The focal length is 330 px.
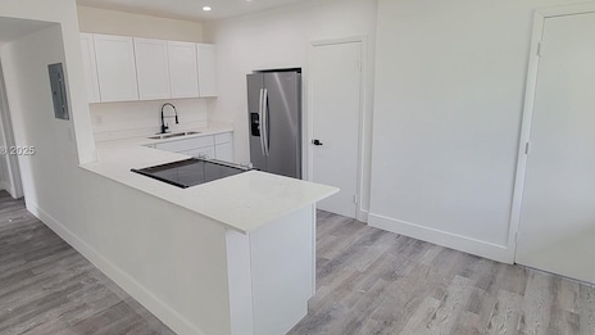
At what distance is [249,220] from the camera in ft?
5.24

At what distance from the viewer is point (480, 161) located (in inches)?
119

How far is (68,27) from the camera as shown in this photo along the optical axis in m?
2.57

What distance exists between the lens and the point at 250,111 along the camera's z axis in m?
4.51

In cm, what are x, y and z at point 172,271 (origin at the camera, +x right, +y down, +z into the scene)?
(-79, 65, 210)

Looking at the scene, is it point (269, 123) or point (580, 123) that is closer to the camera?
point (580, 123)

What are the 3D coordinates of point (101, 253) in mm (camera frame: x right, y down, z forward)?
(-1693, 736, 2834)

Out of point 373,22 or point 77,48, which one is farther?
point 373,22

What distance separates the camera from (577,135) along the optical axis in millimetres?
2606

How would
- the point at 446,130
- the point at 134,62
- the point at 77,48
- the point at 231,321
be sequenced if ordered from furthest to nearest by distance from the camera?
the point at 134,62 → the point at 446,130 → the point at 77,48 → the point at 231,321

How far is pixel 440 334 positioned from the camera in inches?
87.8

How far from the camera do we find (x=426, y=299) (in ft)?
8.42

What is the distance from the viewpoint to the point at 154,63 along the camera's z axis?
4.20 meters

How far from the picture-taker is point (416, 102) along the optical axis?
3245 mm

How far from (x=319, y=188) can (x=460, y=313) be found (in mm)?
1351

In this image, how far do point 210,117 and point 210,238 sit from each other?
12.7 feet

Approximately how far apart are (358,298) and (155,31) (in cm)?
420

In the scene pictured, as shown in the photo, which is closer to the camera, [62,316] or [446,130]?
[62,316]

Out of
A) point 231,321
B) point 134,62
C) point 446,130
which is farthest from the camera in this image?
point 134,62

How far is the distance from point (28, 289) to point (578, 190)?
4.36m

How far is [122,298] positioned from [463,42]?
3444 millimetres

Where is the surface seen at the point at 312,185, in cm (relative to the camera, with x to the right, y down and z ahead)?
(9, 11, 217)

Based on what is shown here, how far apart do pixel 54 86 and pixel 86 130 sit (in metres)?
0.48
